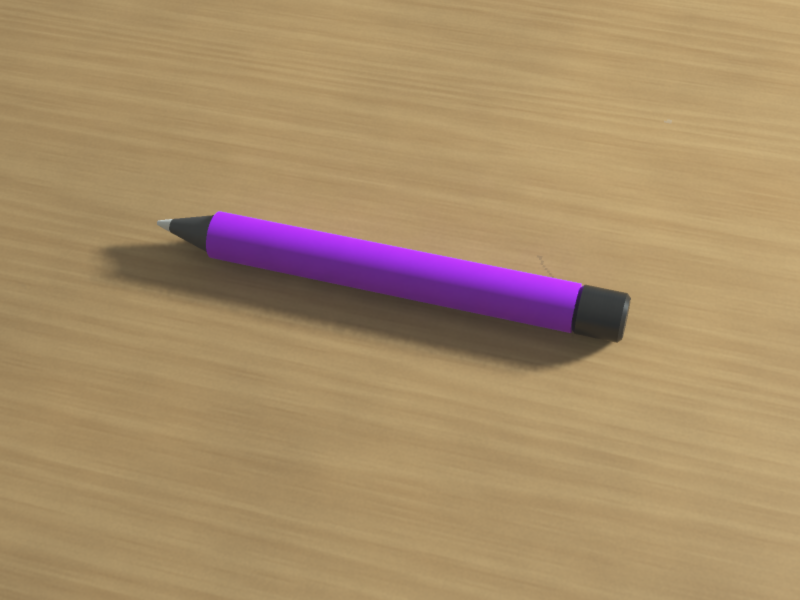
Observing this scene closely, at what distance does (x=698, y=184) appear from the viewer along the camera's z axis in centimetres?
33.7

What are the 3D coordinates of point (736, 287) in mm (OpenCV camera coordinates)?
(85, -3, 317)

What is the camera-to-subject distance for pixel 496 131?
353 millimetres

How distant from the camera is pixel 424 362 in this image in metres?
0.309

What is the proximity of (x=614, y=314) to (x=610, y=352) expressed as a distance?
0.040 ft

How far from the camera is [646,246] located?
32.6 cm

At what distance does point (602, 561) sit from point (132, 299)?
13.8 centimetres

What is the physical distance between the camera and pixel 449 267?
0.310 m

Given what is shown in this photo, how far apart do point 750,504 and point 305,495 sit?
0.332ft

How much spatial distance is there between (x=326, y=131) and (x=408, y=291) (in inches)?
2.67

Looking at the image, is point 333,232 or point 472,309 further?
point 333,232

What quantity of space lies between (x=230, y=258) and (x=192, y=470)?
0.059 metres

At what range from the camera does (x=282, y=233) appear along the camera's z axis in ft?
1.048

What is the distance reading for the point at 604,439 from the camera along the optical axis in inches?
11.55

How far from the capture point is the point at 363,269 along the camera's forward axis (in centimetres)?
31.3

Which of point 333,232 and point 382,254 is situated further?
point 333,232

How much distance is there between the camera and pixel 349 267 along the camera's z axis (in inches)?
12.37

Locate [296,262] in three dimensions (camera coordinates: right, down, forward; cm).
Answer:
(-2.6, -1.0, 31.8)

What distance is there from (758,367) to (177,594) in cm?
14.7

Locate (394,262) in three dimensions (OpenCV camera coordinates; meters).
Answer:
(-0.001, -0.009, 0.312)
